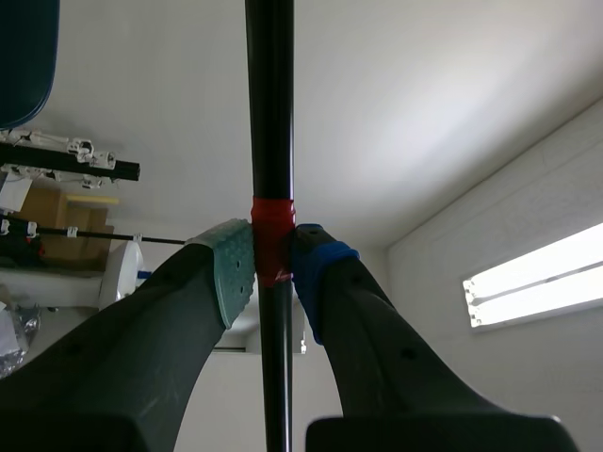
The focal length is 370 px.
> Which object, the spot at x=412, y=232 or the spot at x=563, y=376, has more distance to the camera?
The spot at x=412, y=232
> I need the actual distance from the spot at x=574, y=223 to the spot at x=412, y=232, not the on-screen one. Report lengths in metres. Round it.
Around 1.2 m
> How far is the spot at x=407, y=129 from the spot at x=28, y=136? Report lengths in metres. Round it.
Around 1.6 m
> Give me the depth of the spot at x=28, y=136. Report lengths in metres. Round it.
Around 1.5 m
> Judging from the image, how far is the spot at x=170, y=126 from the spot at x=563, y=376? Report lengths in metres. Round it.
Around 2.0 m
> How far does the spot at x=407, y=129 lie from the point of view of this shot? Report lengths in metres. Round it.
Around 1.7 m
